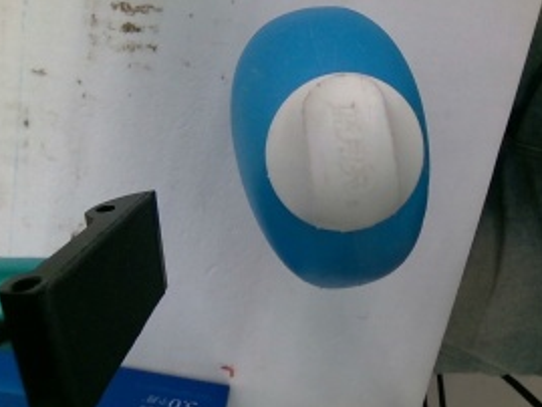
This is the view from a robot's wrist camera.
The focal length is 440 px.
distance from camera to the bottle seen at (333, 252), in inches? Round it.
5

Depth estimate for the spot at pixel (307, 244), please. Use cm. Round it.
12

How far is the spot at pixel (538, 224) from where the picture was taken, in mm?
383

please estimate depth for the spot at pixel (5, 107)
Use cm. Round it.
28

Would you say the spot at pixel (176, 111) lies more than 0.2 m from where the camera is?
Yes.

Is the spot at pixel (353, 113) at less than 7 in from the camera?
Yes.

